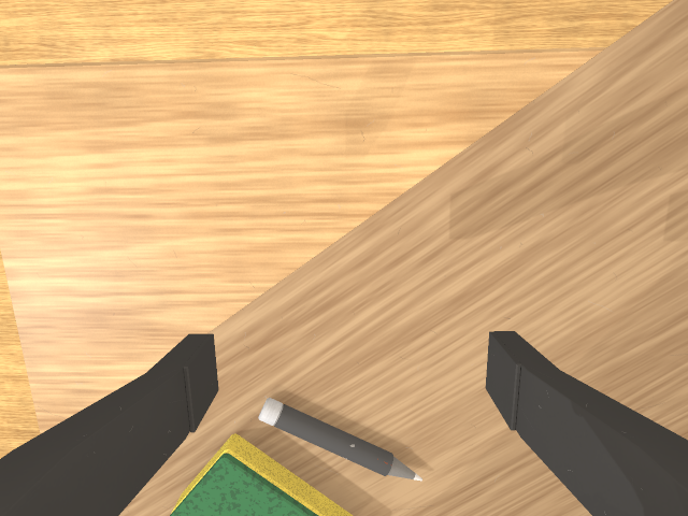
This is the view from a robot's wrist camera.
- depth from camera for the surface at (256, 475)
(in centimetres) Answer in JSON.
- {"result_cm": 24.5}
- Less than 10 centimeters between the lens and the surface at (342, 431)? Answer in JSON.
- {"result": false}
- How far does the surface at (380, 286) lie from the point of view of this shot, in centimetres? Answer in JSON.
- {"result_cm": 23.6}
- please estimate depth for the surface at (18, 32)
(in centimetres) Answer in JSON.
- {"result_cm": 82.5}
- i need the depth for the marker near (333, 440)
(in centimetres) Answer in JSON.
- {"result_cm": 24.7}
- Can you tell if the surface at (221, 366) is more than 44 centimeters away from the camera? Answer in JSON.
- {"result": false}
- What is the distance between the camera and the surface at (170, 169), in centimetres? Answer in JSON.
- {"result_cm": 22.7}
